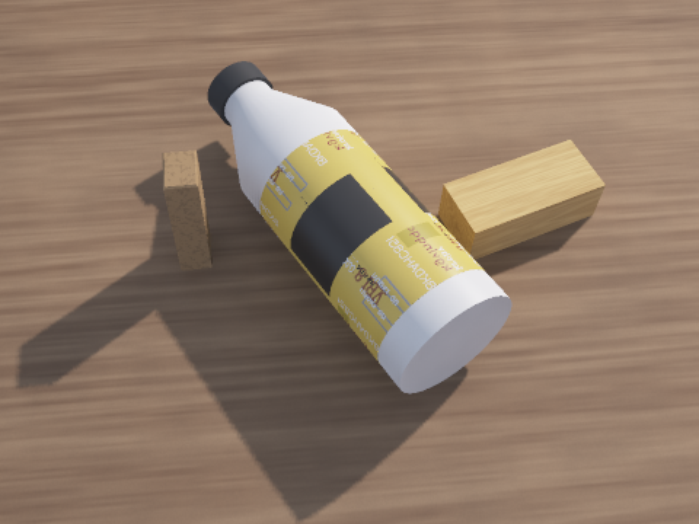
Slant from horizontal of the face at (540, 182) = 0 degrees
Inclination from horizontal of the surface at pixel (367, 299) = 55 degrees
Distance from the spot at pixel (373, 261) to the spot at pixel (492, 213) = 8 cm
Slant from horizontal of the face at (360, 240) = 28 degrees
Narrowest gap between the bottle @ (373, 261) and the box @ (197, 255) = 2 cm
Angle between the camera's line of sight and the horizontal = 56 degrees
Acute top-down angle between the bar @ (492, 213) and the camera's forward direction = 63 degrees
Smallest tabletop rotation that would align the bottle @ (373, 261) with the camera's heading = 38 degrees
